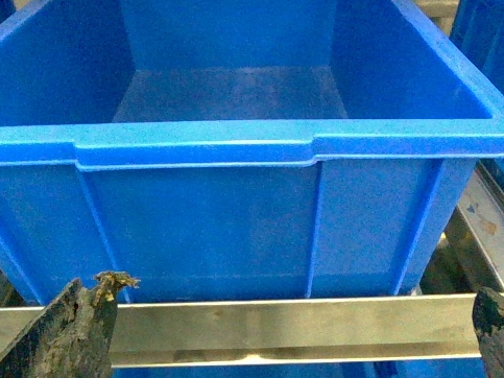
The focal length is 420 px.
the empty crate located at (x=218, y=141) left or right of hand ... left
fingertip approach distance the empty crate located at (x=218, y=141) (inches) ... 4.5
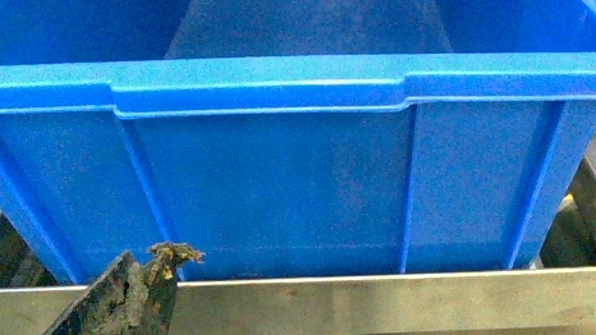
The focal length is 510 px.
fingertip approach distance the empty blue box located at (x=385, y=86) (inches) ... 4.6
